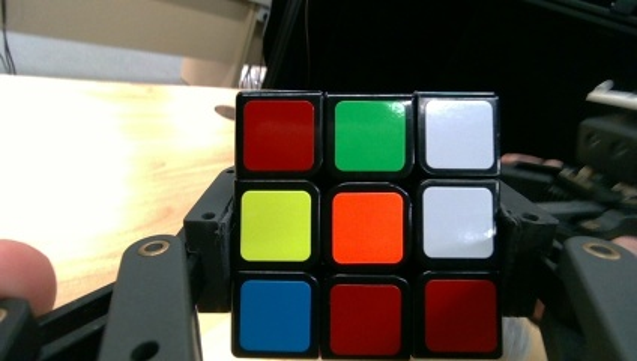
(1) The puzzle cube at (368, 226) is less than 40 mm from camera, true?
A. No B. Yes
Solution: A. No
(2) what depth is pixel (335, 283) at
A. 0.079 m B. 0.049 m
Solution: A. 0.079 m
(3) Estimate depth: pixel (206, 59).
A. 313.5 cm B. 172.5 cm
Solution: B. 172.5 cm
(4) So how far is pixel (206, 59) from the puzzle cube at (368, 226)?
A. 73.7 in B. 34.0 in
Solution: A. 73.7 in
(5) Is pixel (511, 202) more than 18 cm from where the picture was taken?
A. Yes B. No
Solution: B. No
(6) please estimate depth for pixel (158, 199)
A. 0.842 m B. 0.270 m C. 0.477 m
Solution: B. 0.270 m
